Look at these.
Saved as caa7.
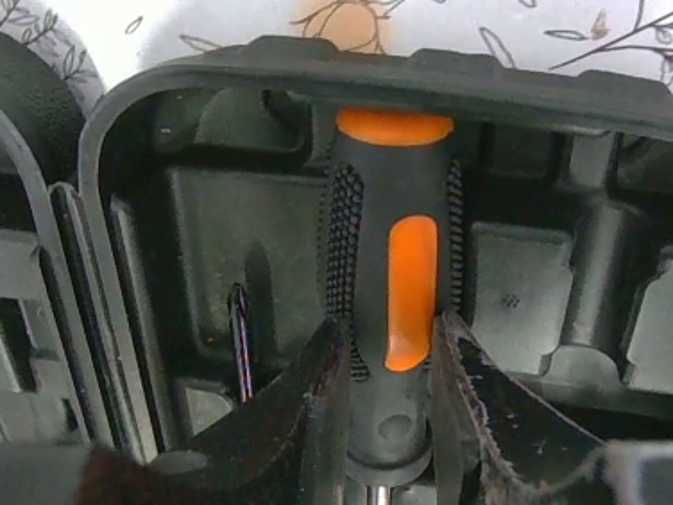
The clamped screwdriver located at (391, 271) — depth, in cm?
roughly 13.8 cm
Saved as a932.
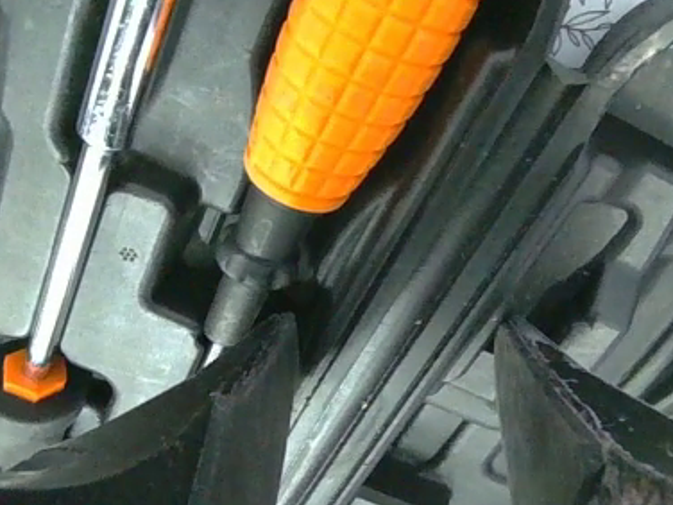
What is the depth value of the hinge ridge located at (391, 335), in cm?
roughly 14.1 cm
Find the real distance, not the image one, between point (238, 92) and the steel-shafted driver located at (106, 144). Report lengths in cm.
roughly 2.6 cm
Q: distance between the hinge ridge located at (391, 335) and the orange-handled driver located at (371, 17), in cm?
roughly 6.5 cm
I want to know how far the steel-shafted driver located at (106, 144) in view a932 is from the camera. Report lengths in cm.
roughly 12.8 cm
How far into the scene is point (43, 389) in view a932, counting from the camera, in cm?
roughly 16.4 cm
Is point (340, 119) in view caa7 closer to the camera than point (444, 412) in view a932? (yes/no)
yes
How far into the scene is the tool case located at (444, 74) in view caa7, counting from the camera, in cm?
roughly 12.2 cm
